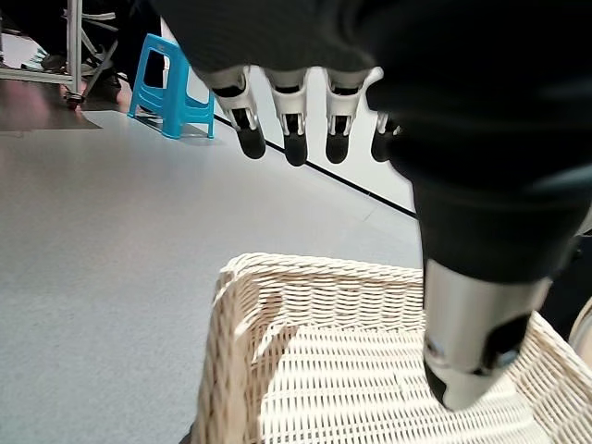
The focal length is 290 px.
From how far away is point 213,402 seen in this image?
0.191m

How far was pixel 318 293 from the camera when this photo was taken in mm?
300

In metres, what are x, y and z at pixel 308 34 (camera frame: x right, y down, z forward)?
(0.001, -0.050, 0.071)

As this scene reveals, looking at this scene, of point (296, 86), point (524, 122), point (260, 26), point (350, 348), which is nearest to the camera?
point (524, 122)

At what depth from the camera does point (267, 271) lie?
282mm

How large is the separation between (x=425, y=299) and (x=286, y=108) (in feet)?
0.448

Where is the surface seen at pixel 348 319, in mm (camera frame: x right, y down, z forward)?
(50, 88, 315)

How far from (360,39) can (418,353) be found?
33.5 centimetres

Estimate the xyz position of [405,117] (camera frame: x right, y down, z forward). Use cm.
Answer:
(2.0, -2.4, 5.8)

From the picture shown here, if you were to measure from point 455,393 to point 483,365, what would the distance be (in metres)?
0.015

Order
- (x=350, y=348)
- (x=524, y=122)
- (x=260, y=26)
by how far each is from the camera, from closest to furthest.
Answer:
1. (x=524, y=122)
2. (x=260, y=26)
3. (x=350, y=348)

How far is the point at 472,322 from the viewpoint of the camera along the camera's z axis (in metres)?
0.068

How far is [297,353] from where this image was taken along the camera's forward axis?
28.0 centimetres

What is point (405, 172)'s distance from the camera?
0.062m

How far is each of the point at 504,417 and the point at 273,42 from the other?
15.39 inches

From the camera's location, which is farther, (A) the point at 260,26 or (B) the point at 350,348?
(B) the point at 350,348

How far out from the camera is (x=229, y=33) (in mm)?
76

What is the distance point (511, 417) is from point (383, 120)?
0.341 metres

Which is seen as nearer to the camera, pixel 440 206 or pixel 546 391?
pixel 440 206

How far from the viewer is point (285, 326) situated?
29.7 cm

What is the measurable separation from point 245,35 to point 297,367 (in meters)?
0.262

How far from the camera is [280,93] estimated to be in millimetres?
159

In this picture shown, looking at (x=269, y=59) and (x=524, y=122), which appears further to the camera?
(x=269, y=59)
